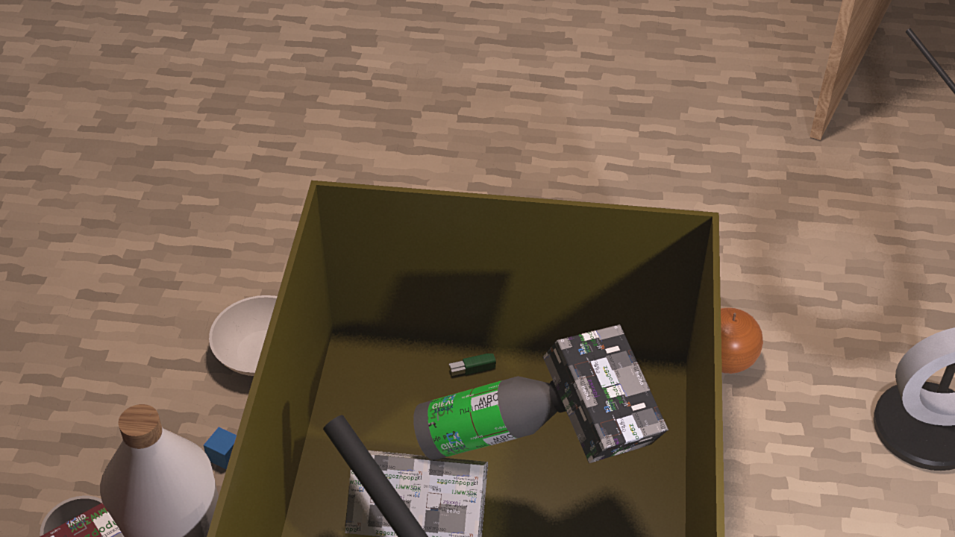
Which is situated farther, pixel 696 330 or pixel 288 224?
pixel 288 224

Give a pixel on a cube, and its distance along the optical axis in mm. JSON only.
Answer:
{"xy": [220, 447], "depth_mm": 1335}

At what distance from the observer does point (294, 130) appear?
171.2 centimetres

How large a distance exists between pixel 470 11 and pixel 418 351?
24.92 inches

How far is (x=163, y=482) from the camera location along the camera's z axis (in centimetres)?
102.2

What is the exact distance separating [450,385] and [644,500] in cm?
24.2

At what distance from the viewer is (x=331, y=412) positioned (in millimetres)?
1395

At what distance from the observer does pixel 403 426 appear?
1.38 metres

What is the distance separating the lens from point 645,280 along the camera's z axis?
4.468 feet

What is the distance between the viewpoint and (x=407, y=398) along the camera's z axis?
1.41m

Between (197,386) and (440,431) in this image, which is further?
(197,386)

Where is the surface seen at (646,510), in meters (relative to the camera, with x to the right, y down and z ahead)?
(0.166, 0.238, 1.313)

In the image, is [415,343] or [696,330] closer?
[696,330]

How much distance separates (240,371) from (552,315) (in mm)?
332

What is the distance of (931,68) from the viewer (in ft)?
5.92

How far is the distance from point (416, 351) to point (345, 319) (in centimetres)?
8.6

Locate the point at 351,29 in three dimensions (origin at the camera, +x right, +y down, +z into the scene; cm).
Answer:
(-17.6, -33.3, 186.0)

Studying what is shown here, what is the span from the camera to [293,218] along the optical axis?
1599 mm
